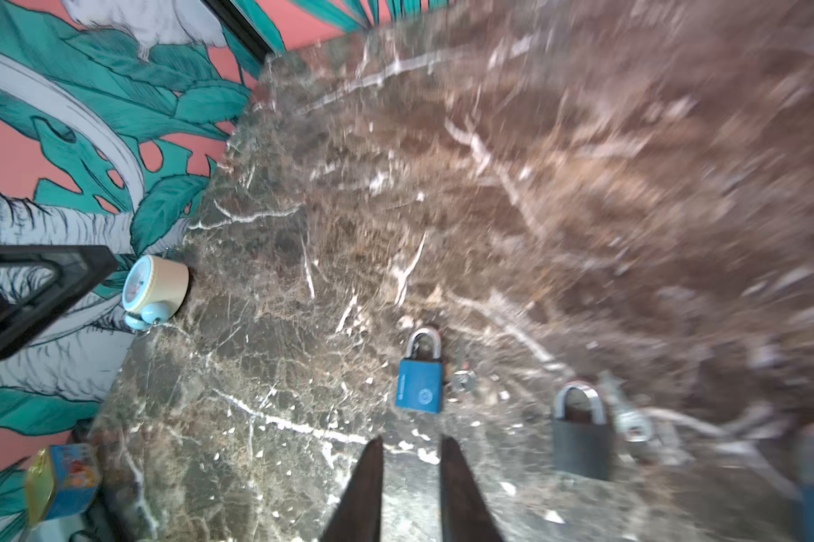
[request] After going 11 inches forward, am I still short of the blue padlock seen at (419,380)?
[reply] No
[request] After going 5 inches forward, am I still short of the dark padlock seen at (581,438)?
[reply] No
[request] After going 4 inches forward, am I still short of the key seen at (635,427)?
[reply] No
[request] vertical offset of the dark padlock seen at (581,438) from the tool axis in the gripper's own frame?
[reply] Down by 2.9 inches
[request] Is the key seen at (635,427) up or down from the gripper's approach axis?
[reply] Down
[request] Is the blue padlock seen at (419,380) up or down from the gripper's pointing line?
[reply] Down
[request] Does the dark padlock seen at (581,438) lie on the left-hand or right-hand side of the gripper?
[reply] Right
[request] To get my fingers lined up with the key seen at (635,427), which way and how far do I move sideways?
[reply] Right by 5.4 inches
